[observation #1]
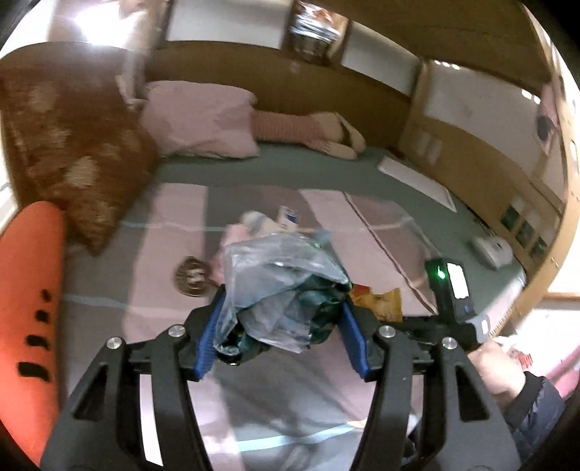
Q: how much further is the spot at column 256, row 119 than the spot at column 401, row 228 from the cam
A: The spot at column 256, row 119 is 31.3 cm farther back.
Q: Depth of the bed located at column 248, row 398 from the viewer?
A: 22.0 cm, roughly.
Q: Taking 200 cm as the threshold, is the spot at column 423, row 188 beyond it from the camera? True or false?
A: False
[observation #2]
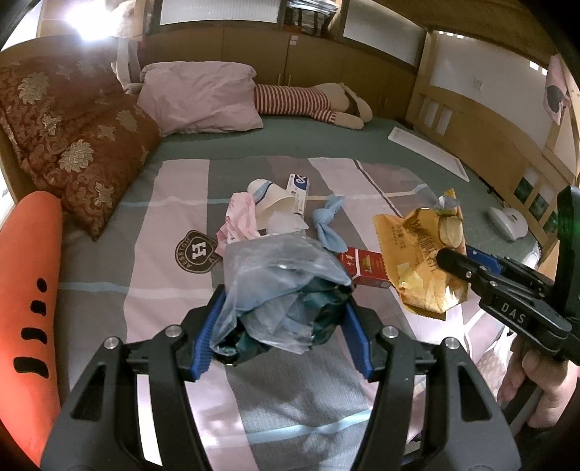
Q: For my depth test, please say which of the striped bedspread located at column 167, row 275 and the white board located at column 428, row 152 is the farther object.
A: The white board sits farther back.
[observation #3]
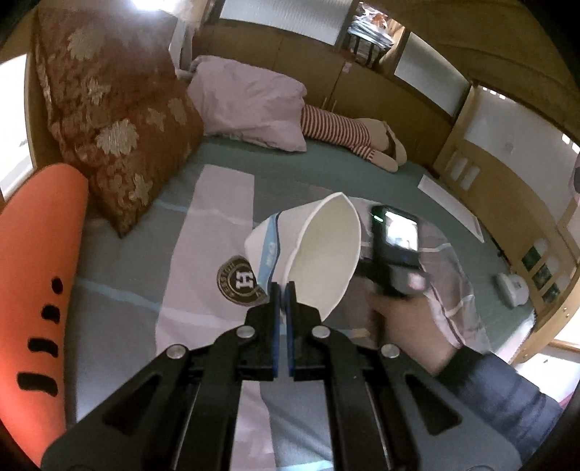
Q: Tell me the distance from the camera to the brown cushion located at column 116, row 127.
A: 26.1 cm.
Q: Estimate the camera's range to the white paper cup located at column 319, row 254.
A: Around 17.5 cm.
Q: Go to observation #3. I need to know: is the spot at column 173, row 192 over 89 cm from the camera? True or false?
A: False
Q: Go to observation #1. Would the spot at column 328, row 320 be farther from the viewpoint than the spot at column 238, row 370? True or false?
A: False
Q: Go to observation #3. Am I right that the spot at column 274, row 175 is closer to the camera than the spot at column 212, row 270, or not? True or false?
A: False
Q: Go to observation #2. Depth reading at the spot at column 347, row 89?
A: Roughly 97.2 cm.
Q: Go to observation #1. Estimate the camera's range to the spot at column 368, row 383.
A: It's roughly 25.6 cm from the lens.
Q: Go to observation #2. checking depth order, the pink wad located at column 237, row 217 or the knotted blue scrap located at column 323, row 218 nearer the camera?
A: The pink wad is closer.
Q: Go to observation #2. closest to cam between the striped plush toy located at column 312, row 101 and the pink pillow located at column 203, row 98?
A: The pink pillow is nearer.
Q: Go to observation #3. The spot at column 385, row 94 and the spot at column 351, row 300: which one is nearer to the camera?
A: The spot at column 351, row 300 is closest.
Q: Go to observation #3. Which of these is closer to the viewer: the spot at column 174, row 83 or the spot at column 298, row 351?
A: the spot at column 298, row 351
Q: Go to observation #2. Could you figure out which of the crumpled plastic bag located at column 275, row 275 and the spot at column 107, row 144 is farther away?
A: The spot at column 107, row 144, it's more distant.
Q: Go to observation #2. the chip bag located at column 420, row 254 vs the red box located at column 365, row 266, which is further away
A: The red box, it's more distant.
